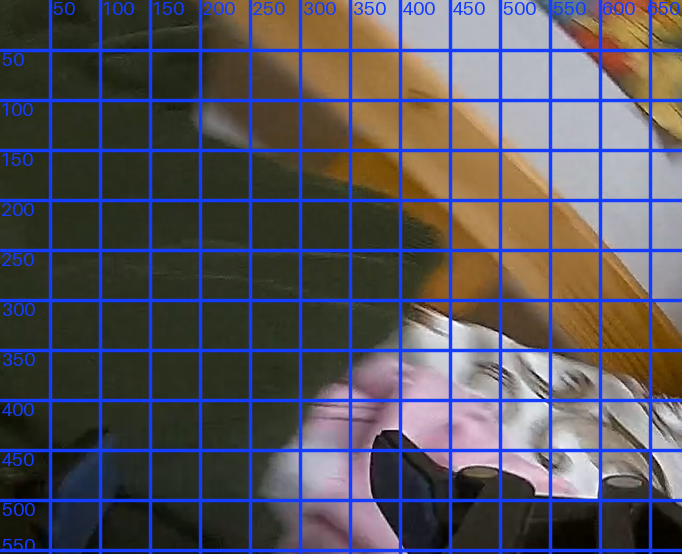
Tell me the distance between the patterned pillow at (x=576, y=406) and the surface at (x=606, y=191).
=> ~236 millimetres
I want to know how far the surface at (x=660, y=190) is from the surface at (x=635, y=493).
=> ~420 millimetres
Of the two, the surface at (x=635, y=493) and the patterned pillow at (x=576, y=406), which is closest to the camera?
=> The surface at (x=635, y=493)
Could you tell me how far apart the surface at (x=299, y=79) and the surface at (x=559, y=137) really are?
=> ~193 millimetres
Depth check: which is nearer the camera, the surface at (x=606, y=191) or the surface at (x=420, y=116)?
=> The surface at (x=420, y=116)
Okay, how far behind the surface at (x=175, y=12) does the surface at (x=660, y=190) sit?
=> ~92 millimetres
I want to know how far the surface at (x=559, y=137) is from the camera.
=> ~450 millimetres
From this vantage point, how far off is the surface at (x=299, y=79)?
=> ~401 millimetres
